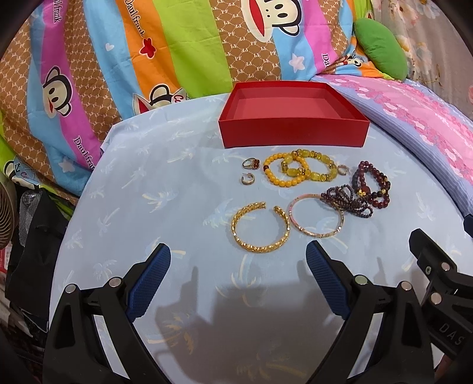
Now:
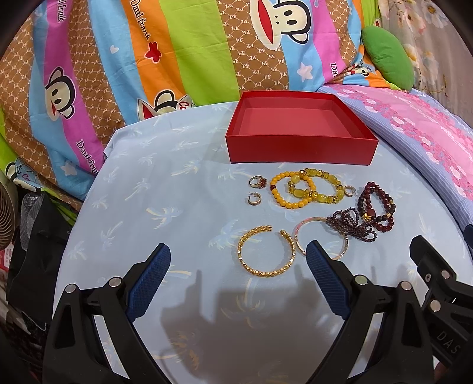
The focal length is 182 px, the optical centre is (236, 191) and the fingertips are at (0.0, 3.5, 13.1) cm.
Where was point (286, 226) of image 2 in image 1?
[279, 202]
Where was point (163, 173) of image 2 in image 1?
[158, 161]
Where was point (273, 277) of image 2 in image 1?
[268, 252]
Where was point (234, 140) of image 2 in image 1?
[227, 124]
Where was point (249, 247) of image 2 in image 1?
[244, 224]
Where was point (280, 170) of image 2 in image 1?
[273, 152]
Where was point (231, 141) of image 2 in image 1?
[224, 125]
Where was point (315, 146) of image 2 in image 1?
[307, 127]
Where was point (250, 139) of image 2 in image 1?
[243, 123]
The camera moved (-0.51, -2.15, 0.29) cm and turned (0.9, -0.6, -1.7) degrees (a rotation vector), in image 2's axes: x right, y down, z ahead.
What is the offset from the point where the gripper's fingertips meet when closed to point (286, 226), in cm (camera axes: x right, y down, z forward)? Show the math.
Match in image 1: (279, 202)
Lens distortion: small
With the camera's turn undone = (279, 202) rotated by (-0.9, 0.6, 1.7) degrees = (281, 206)
Parallax in y = 206 - 226 = -20 px
Pixels from centre = 206 - 191 = 15 px
Depth = (focal length * move down - pixels from centre * move ahead) / parallax = (182 * (-2.15) - 15 * 0.29) / (-20) = (-391.3 - 4.35) / (-20) = -395.65 / (-20) = 19.8 cm
Right of the camera ~ 5.6 cm
Down from the camera ~ 3.9 cm
From the fingertips = (right, down, depth) - fingertips = (5.6, 3.9, 19.8) - (0.0, 3.5, 13.1) = (5.6, 0.4, 6.7) cm
Between the fingers? no
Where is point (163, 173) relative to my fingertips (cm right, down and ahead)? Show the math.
Match in image 1: (158, 161)
Lens distortion: too large to triangulate
Depth ~ 30.3 cm
Right of the camera ~ -13.0 cm
Down from the camera ~ -3.2 cm
From the fingertips = (right, down, depth) - fingertips = (-13.0, -3.2, 30.3) - (0.0, 3.5, 13.1) = (-13.0, -6.7, 17.2) cm
Between the fingers? no
